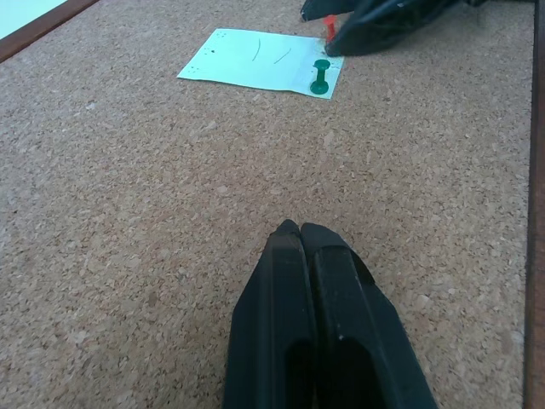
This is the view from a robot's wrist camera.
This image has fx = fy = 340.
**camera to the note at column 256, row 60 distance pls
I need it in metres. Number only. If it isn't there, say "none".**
0.169

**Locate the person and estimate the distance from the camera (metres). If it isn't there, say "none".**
none

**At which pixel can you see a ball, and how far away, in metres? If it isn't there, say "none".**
none

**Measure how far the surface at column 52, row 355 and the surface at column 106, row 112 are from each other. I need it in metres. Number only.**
0.106

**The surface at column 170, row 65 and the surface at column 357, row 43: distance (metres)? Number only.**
0.095

